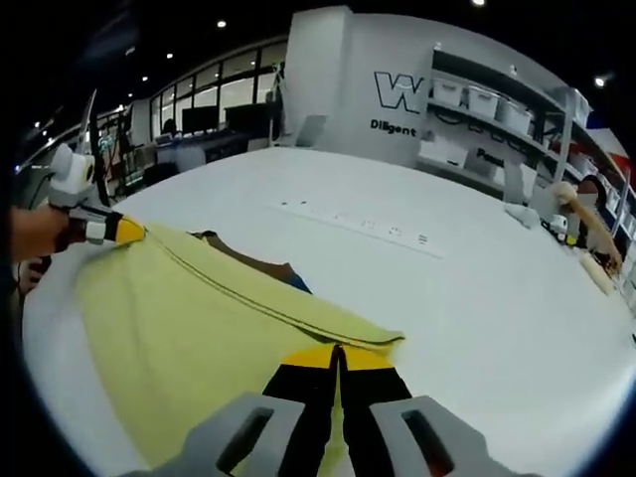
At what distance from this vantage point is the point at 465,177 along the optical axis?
6.048ft

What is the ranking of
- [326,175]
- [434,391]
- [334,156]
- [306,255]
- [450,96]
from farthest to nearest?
[450,96]
[334,156]
[326,175]
[306,255]
[434,391]

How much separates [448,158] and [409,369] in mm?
2017

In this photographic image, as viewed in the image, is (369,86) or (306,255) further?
(369,86)

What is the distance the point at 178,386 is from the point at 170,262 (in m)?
0.147

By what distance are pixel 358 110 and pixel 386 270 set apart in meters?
2.469

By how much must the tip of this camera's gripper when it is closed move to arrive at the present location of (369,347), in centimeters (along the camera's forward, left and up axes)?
(0.0, -1.5, -1.0)

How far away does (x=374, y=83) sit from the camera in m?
1.807

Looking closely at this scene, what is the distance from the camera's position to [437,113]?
1722 mm

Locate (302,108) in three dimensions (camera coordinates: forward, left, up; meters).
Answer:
(1.968, 0.300, 1.577)

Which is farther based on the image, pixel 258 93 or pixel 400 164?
pixel 258 93

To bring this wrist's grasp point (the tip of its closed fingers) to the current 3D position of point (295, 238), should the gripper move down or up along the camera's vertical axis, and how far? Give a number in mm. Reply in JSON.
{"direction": "up", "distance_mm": 68}

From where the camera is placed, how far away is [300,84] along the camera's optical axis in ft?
5.986

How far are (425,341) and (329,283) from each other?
104 mm

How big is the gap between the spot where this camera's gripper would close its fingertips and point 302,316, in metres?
0.036

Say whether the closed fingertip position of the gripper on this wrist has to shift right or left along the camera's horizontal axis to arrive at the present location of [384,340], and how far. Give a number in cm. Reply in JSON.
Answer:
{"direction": "right", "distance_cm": 2.8}

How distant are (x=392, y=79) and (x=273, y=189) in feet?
7.701

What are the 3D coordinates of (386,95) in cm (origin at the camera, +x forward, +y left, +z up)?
(184.4, -63.9, 172.7)

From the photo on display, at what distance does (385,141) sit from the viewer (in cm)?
213.2

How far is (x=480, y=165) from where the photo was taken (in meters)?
1.798

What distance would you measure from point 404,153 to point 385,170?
1.822 meters

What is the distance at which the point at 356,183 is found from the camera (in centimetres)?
48.0

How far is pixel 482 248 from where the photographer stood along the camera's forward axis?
0.288 meters

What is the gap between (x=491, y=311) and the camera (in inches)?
6.91

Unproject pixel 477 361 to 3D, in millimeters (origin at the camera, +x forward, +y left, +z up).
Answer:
(128, -128, -97)

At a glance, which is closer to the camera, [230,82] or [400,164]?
[400,164]

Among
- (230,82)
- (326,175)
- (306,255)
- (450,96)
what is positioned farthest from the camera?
(230,82)
